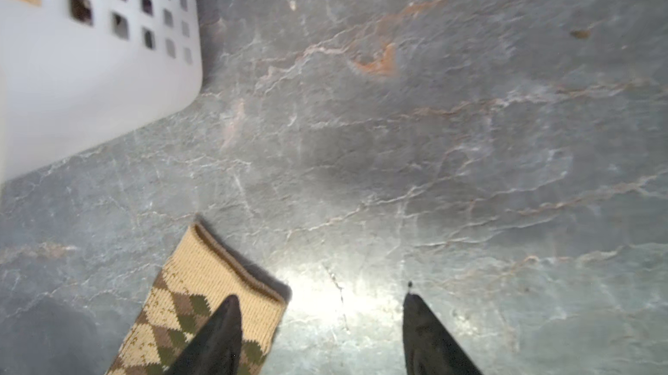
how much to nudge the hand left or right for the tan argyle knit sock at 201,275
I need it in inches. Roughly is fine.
3in to the left, approximately.

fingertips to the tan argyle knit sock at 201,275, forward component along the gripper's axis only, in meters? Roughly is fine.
That'd be 0.05m.

